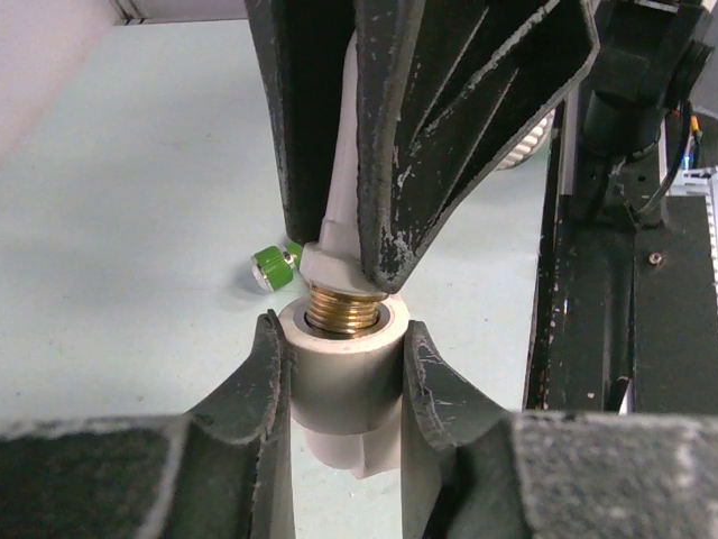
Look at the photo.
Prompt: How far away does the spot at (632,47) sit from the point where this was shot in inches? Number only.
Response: 13.3

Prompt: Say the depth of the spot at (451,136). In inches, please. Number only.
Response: 4.5

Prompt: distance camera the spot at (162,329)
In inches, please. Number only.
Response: 18.3

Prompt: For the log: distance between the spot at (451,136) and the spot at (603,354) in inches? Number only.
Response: 12.3

